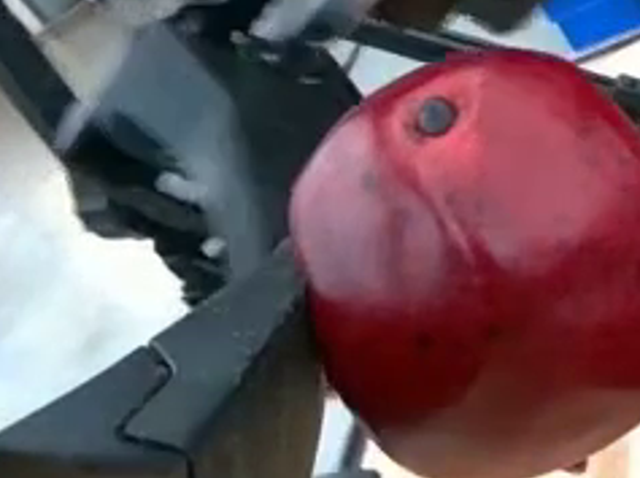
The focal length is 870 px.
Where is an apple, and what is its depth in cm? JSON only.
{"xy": [500, 279], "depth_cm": 7.9}
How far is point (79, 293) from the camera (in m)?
3.48
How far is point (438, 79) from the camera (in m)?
0.09
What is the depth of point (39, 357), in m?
3.23
